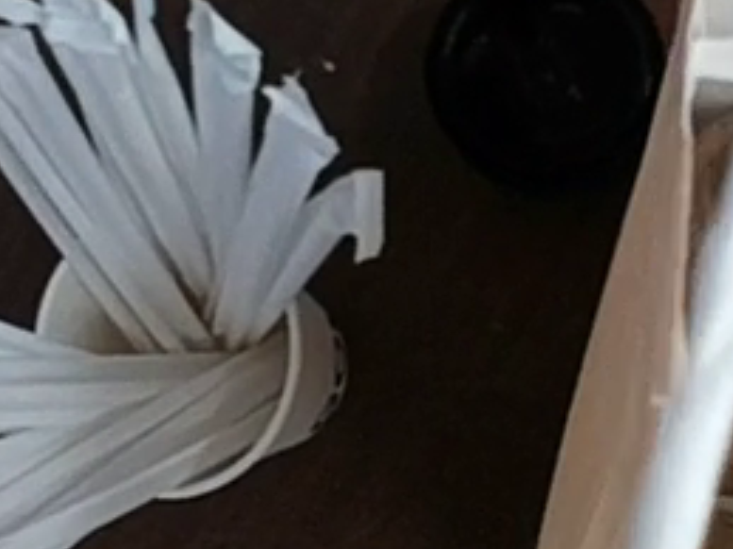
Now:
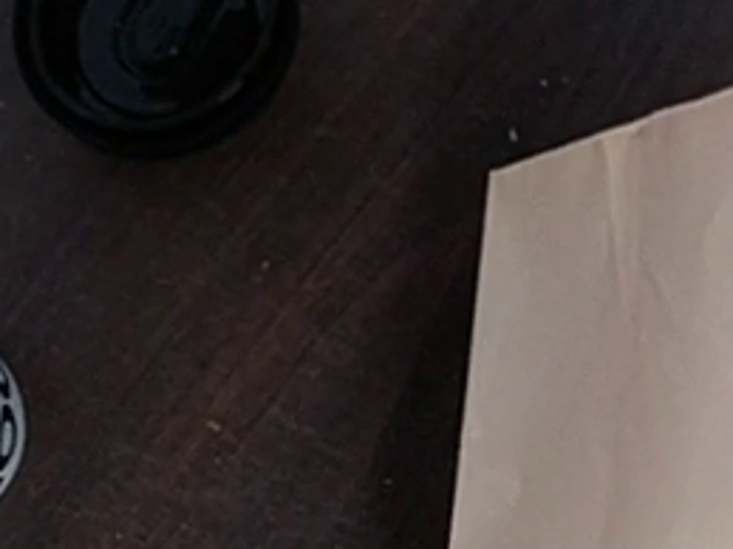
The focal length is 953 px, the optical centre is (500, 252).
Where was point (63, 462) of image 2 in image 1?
[381, 377]
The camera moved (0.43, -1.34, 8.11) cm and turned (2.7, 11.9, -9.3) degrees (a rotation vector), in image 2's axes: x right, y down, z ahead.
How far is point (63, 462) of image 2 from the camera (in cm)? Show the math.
Same point in image 1: (381, 377)
Lens distortion: too large to triangulate
Depth ≈ 26.7 cm
